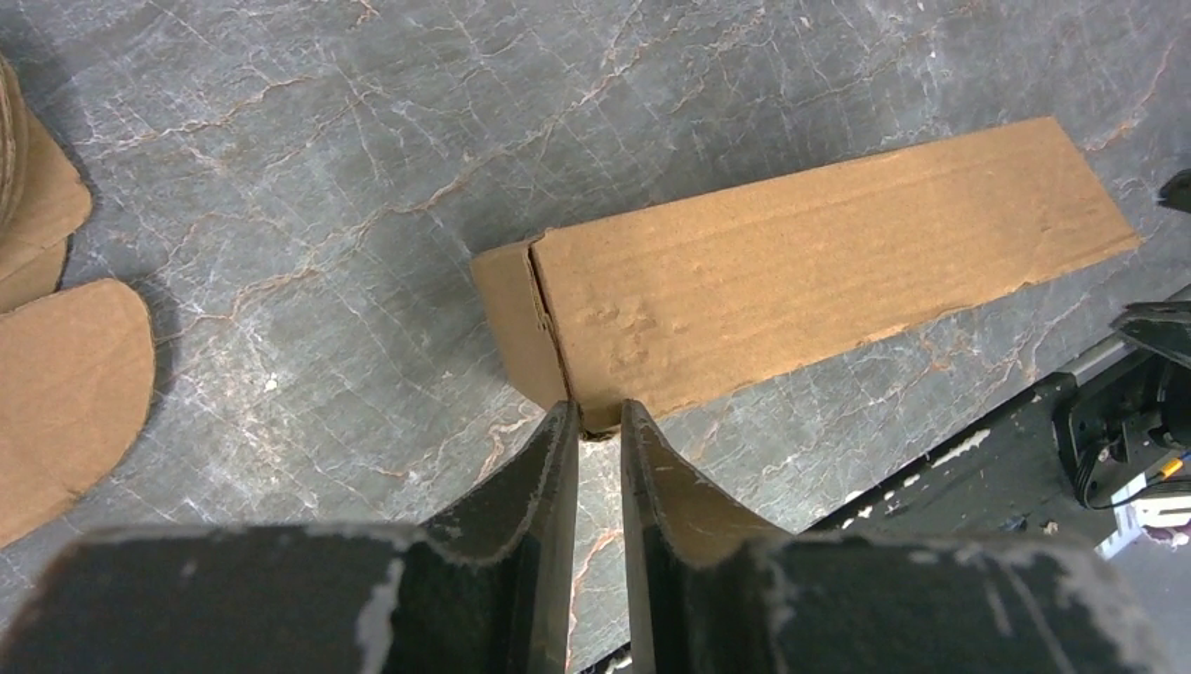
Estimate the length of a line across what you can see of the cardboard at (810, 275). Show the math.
True size ≈ 5.0 cm
Endpoints: (785, 177), (831, 355)
Size in the image = √((831 - 785)² + (355 - 177)²) = 184 px
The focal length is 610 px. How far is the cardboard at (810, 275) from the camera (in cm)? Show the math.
Depth = focal length × true size / size in the image = 610 × 5.0 / 184 = 16.6 cm
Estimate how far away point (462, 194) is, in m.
0.224
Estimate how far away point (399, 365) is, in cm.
22.0
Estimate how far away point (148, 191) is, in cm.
18.9
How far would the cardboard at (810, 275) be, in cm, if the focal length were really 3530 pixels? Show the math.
Depth = focal length × true size / size in the image = 3530 × 5.0 / 184 = 95.9 cm
